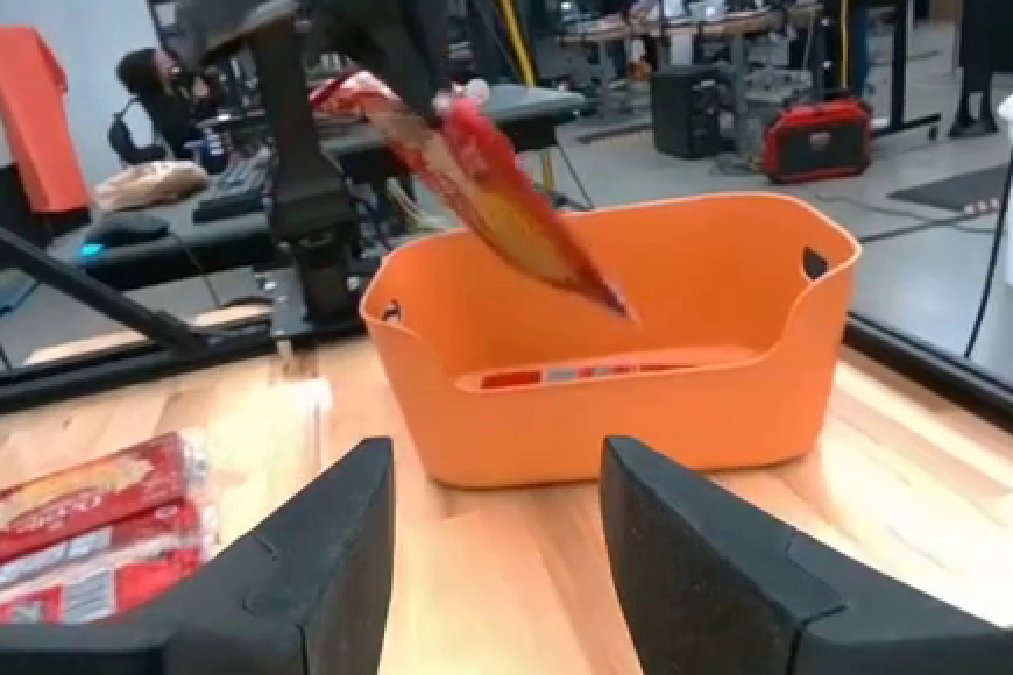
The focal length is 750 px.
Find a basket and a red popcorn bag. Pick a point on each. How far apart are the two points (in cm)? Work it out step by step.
Basket: pixel (702, 389), depth ≈ 40.3 cm
Red popcorn bag: pixel (457, 154), depth ≈ 35.5 cm
Offset across the image ≈ 17.5 cm
Depth offset = 40.3 − 35.5 = 4.8 cm
Distance = √(offset across the image² + depth offset²) = √(17.5² + 4.8²) = 18.1 cm
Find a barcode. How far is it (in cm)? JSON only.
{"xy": [84, 594], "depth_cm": 40.6}
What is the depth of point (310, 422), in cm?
58.9
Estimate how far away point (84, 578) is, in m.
0.420
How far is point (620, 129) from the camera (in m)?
5.504
